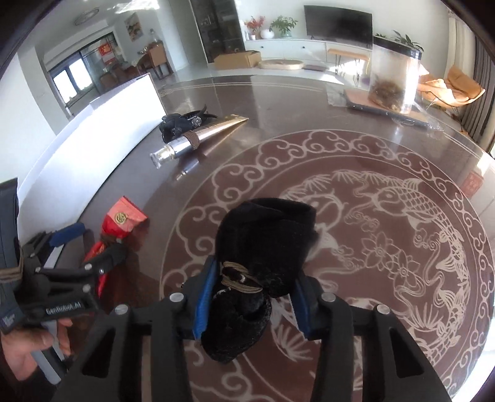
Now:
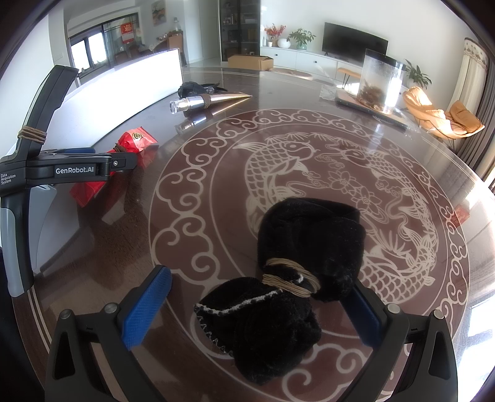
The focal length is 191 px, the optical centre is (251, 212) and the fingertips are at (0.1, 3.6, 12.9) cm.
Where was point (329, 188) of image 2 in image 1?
[364, 268]
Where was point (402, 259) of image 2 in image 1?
[433, 331]
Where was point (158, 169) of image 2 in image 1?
[157, 264]
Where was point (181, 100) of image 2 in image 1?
[162, 149]
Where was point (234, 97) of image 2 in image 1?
[226, 126]
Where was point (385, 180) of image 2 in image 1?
[422, 229]
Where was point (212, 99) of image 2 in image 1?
[200, 138]
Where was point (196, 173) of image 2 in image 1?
[201, 270]
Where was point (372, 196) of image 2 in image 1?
[410, 262]
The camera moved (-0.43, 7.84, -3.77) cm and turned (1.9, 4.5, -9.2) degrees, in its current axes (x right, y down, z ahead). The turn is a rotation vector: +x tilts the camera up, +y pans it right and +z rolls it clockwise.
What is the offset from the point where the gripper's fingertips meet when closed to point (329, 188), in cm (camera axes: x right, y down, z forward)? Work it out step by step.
Same point in image 1: (364, 268)
Lens distortion: too large to triangulate
Depth ≈ 16.0 cm
Right of the camera ≈ 7.0 cm
Down from the camera ≈ -2.1 cm
Offset = (right, down, depth) - fingertips = (7.0, -2.1, 16.0) - (0.1, 3.6, 12.9) = (6.9, -5.7, 3.1) cm
Would closing now pinch that exact spot? no
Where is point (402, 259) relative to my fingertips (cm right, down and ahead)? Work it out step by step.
Same point in image 1: (433, 331)
Lens distortion: too large to triangulate
Depth ≈ 11.7 cm
Right of the camera ≈ 12.5 cm
Down from the camera ≈ 3.9 cm
Offset = (right, down, depth) - fingertips = (12.5, 3.9, 11.7) - (0.1, 3.6, 12.9) = (12.4, 0.3, -1.2) cm
Would closing now pinch that exact spot? no
